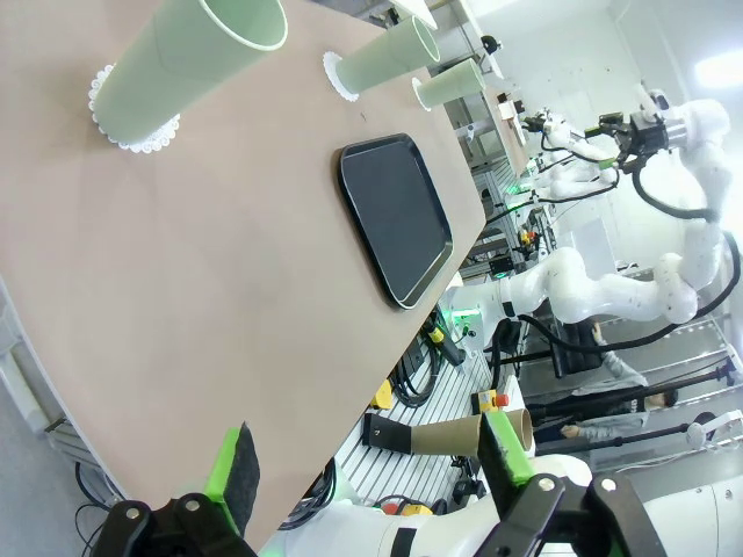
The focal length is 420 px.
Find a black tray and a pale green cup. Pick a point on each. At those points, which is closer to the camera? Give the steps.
Black tray: pixel (386, 185), depth ≈ 69.2 cm
Pale green cup: pixel (406, 49), depth ≈ 59.3 cm
Compare the depths: 59.3 < 69.2
Closer to the camera: pale green cup
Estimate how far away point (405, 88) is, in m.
0.912
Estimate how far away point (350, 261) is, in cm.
55.1
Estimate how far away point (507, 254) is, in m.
2.689
